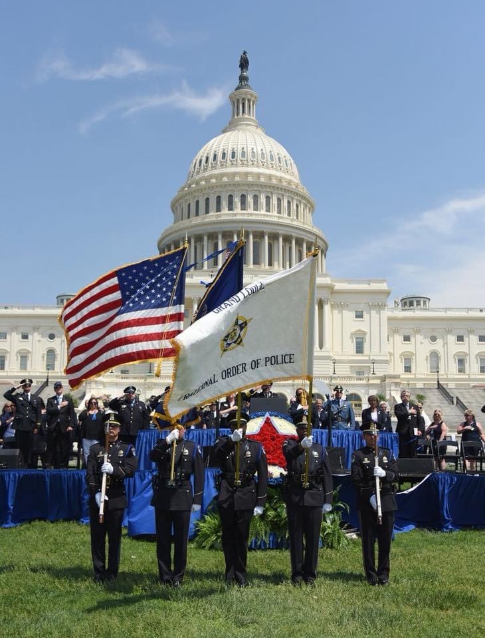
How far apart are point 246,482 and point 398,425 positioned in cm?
1112

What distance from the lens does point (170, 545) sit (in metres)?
9.09

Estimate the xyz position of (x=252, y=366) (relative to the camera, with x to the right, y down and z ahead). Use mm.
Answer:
(122, 601, 9148)

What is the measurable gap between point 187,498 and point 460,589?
353 centimetres

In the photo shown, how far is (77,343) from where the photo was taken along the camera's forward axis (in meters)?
12.4

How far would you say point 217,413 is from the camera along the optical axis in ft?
57.5

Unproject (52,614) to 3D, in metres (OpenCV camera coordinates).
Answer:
(-2.02, 3.13, 7.68)

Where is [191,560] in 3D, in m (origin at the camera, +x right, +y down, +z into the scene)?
(-0.74, 3.52, 10.55)

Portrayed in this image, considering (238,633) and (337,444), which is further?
(337,444)

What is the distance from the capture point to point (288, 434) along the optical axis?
13.5 metres

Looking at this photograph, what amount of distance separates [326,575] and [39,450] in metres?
10.5

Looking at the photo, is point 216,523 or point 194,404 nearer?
point 194,404

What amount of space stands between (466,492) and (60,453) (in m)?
10.2

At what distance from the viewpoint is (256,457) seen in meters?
9.29

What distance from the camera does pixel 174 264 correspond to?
1279 cm

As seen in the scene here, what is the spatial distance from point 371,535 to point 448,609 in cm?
147

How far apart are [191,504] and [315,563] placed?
1742 millimetres

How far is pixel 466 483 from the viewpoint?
13.5 metres

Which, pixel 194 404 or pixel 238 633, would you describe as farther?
pixel 194 404

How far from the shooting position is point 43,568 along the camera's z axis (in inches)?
390

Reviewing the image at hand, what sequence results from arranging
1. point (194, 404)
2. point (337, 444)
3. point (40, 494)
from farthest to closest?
point (337, 444) > point (40, 494) > point (194, 404)

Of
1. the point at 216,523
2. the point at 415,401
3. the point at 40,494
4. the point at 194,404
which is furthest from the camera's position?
the point at 415,401

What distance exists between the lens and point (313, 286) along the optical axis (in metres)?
9.31
